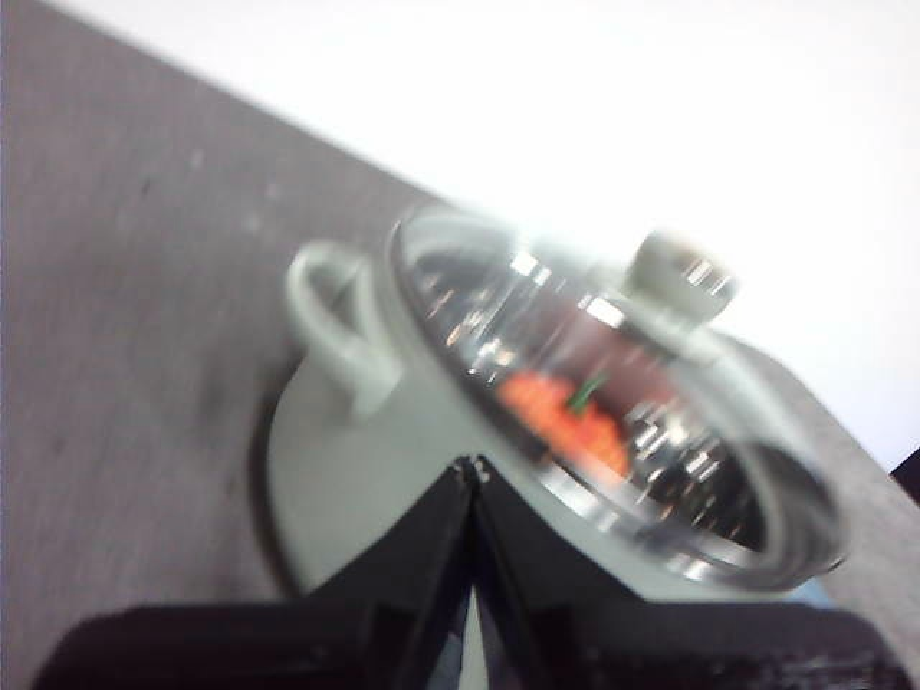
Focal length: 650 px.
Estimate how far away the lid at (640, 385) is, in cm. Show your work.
Physical size: about 22.7 cm
Opposite edges: (519, 233), (796, 582)
Size in pixels = sqrt((796 - 519)^2 + (582 - 233)^2) = 446 px
Depth = focal length * physical size / size in pixels = 650 * 22.7 / 446 = 33.1 cm
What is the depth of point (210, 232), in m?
0.473
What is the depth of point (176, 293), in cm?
39.7
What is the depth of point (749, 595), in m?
0.226
